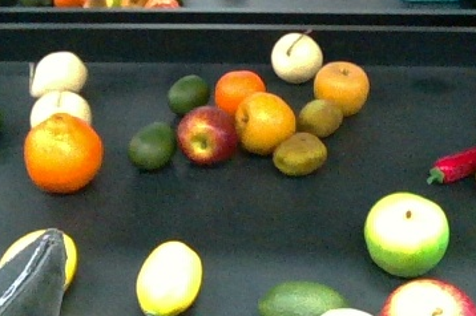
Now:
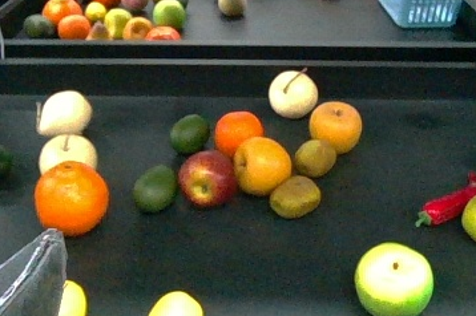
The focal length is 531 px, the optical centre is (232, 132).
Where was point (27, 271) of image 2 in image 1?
on the gripper
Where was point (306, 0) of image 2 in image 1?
out of view
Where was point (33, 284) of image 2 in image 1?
on the gripper
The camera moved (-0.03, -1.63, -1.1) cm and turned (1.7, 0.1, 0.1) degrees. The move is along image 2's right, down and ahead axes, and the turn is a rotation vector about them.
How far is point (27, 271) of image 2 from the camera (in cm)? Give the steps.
In image 1: it moves with the camera, so can't triangulate
Depth by eye ≈ 8.4 cm
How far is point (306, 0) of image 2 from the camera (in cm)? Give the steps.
In image 1: out of view, so can't triangulate
Depth by eye ≈ 156.5 cm
